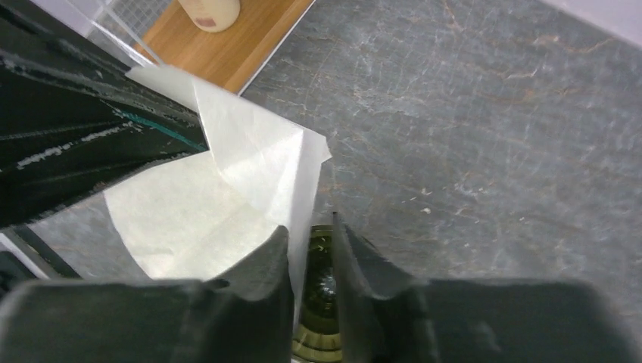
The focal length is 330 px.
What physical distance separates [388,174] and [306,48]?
226mm

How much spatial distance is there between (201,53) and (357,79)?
0.24m

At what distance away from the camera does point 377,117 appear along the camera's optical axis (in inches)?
17.95

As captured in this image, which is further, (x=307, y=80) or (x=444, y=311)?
(x=307, y=80)

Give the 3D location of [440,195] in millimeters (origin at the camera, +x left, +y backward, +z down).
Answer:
(-159, -426, 17)

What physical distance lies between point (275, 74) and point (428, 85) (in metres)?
0.22

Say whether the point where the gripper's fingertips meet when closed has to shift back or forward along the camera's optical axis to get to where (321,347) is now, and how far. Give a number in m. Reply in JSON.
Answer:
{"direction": "forward", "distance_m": 0.116}

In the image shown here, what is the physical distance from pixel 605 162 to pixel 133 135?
0.53 m

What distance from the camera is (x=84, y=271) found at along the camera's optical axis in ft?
1.49

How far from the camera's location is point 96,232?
1.522 ft

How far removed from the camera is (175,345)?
0.03 metres

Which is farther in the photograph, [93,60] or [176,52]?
[176,52]

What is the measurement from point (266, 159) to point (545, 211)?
41.8cm

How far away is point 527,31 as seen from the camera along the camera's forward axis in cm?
46.0

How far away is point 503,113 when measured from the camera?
17.31 inches

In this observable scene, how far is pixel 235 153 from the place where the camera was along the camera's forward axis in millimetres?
131

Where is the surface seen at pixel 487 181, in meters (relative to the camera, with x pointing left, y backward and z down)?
(-0.219, -0.424, -0.001)

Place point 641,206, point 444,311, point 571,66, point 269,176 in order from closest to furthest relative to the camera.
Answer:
point 444,311 < point 269,176 < point 641,206 < point 571,66

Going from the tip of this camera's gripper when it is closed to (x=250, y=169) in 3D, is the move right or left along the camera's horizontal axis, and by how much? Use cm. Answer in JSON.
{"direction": "left", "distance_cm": 2.6}

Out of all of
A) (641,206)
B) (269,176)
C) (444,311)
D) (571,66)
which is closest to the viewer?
(444,311)

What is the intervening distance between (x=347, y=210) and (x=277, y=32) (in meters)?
0.29

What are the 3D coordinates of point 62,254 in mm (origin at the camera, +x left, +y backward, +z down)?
(369, -463, 104)

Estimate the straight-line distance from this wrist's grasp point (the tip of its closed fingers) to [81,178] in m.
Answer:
0.09

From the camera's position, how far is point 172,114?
119mm

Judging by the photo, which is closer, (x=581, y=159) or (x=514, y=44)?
(x=581, y=159)

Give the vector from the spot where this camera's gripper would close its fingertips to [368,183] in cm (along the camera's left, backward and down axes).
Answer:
(-6.7, -28.9, -1.6)

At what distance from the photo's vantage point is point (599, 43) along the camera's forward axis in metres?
0.45
